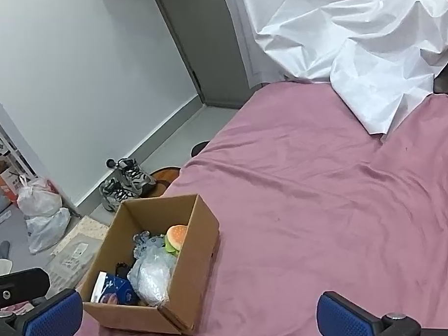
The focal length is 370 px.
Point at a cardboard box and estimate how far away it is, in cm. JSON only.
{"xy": [178, 316], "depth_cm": 47.6}
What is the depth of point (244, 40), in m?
1.05
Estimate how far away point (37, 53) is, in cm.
135.6
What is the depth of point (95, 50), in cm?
153.9
